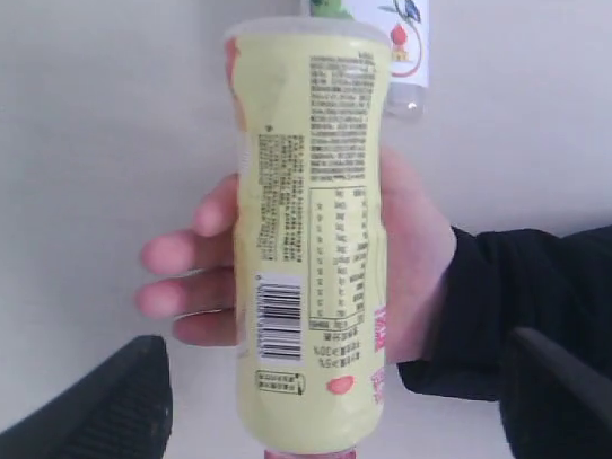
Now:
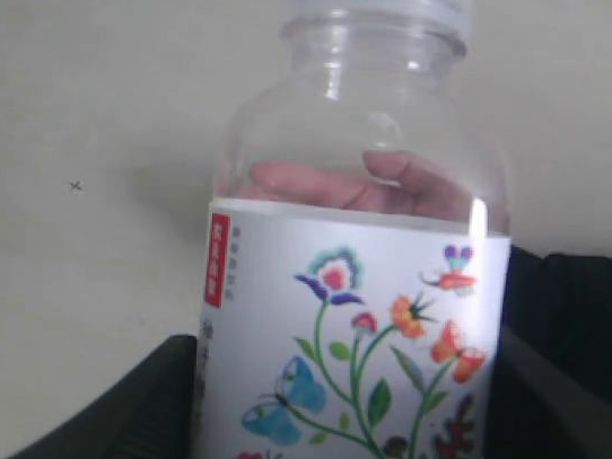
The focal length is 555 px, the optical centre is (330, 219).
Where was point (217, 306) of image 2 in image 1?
moved
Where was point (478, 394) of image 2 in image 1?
on the gripper
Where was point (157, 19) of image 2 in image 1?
out of view
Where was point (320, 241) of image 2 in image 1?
moved
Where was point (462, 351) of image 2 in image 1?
moved
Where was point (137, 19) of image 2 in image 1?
out of view
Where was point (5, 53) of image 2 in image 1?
out of view
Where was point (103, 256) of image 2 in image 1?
out of view
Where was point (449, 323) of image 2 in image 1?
moved
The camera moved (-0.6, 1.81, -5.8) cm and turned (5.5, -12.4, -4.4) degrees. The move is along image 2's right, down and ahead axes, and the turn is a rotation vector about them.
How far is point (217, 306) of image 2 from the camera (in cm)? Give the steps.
Match in image 1: it moved, so can't triangulate
Depth by eye ≈ 9.6 cm
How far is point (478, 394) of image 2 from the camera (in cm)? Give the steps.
Match in image 1: it moves with the camera, so can't triangulate
Depth by eye ≈ 9.6 cm
